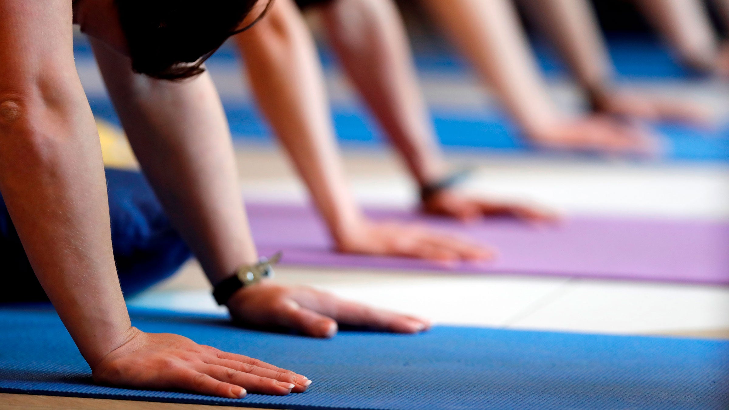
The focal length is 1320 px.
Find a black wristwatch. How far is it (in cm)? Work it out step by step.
Pixel: (245, 278)
Opposite edges: (213, 297), (282, 254)
Size in the image = √((282 − 213)² + (297 − 254)²) = 81 px
Real size ≈ 7.0 cm
Depth = focal length × real size / size in the image = 1320 × 7.0 / 81 = 114.1 cm
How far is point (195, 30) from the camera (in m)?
0.94
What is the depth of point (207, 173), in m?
1.10
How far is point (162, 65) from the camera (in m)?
0.97
